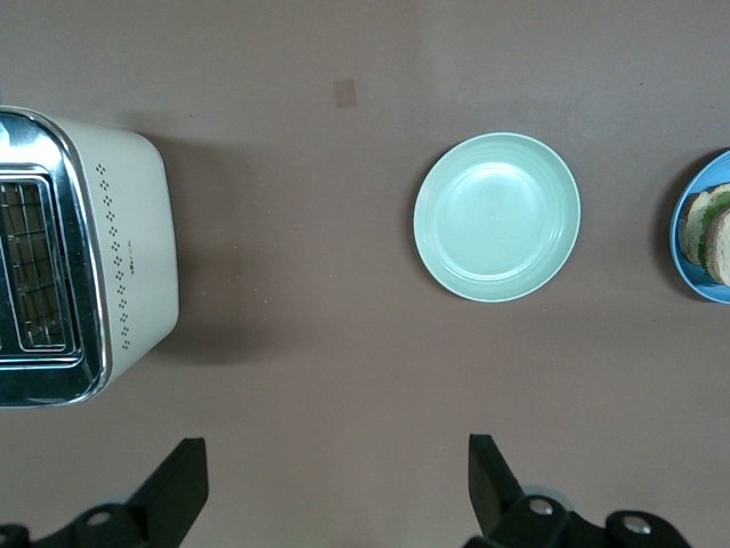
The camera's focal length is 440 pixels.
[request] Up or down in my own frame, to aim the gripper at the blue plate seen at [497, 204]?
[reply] up
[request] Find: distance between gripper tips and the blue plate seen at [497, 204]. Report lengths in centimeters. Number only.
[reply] 43.1
